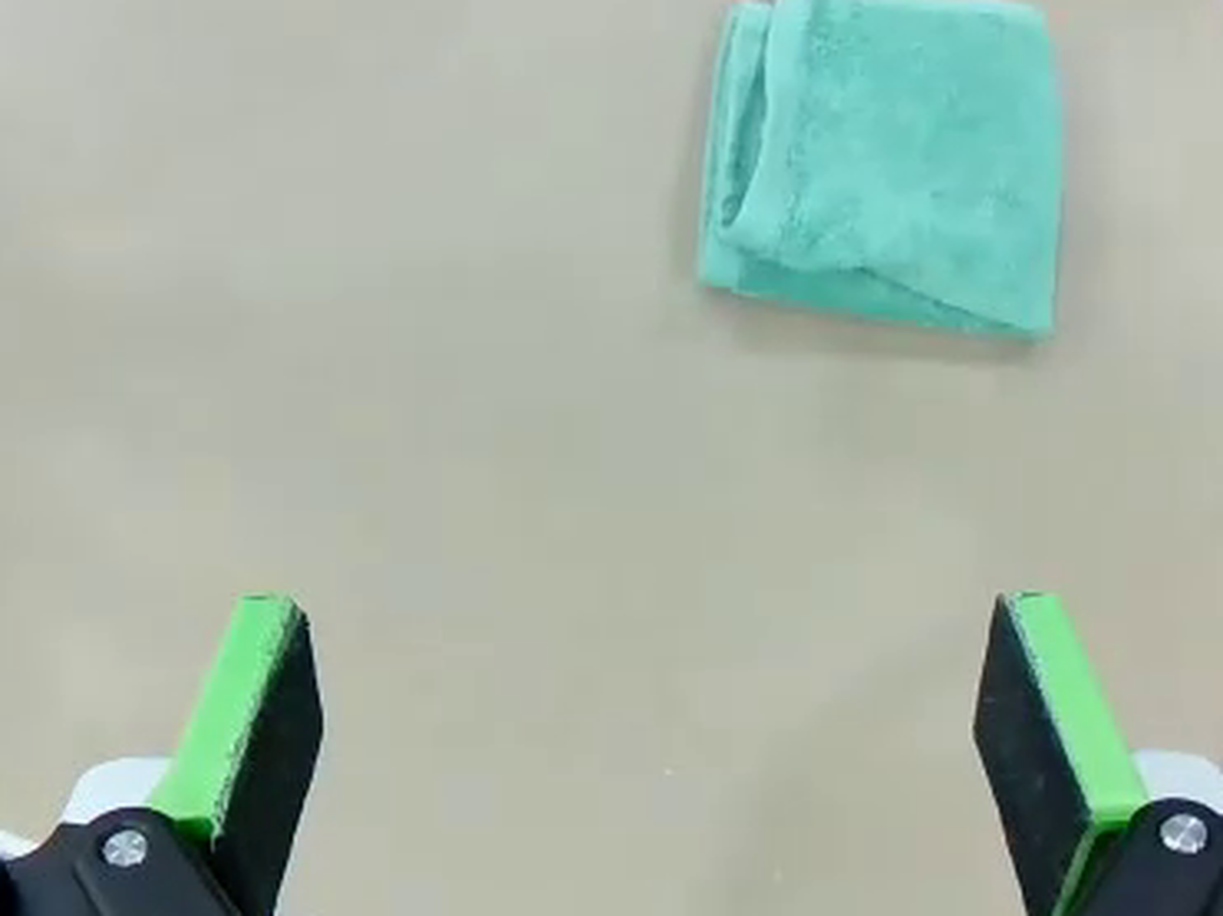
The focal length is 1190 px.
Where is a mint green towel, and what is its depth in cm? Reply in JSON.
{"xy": [881, 159], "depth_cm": 56.6}
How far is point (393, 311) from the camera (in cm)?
58.5
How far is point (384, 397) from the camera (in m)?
0.572
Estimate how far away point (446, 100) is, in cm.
62.2
